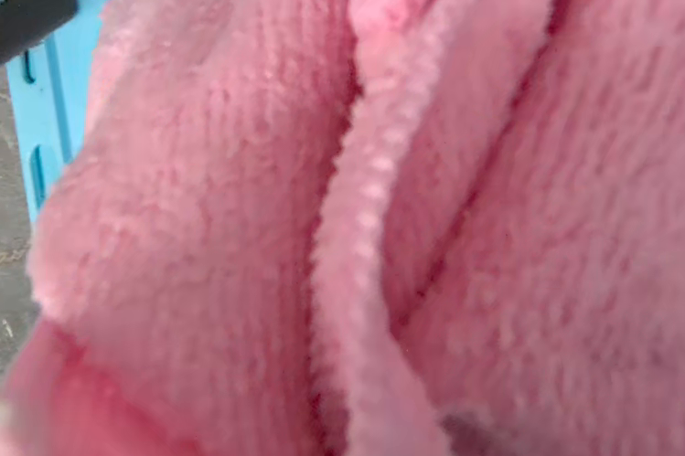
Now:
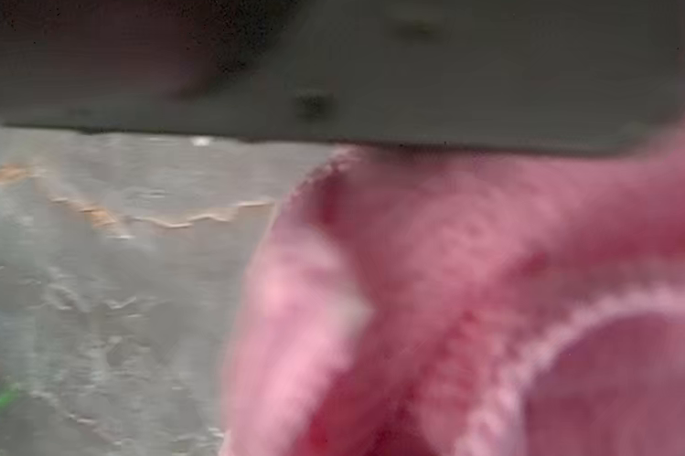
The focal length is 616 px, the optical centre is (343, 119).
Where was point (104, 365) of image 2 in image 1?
out of view
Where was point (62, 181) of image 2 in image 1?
out of view
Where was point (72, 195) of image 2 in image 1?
out of view
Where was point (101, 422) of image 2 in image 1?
out of view
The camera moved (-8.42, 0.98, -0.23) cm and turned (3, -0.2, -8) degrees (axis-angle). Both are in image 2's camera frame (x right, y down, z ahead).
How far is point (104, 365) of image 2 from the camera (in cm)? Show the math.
Match in image 1: out of view, so can't triangulate
Depth ~ 21.2 cm
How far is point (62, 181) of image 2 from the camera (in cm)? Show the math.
Match in image 1: out of view, so can't triangulate
Depth ~ 21.9 cm
